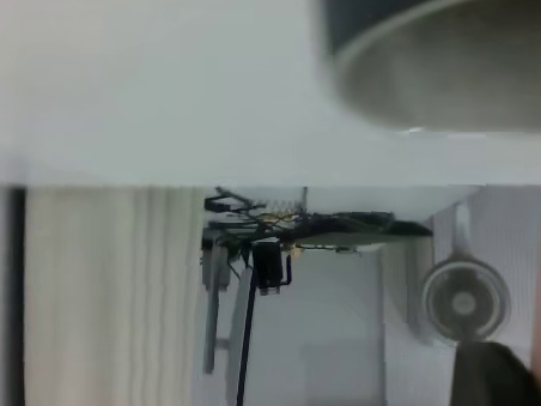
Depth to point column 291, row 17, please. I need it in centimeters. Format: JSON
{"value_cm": 29.1}
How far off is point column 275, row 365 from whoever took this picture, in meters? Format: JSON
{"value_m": 2.840}
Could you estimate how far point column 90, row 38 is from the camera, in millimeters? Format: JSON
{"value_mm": 314}
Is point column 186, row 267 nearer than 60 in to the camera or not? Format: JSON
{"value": true}
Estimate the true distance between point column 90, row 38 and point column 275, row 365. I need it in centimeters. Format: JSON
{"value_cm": 262.4}
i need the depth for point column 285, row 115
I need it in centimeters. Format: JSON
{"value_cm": 44.3}
